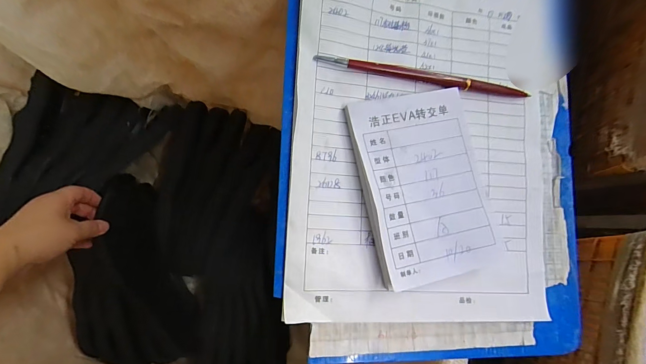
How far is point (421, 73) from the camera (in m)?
0.23
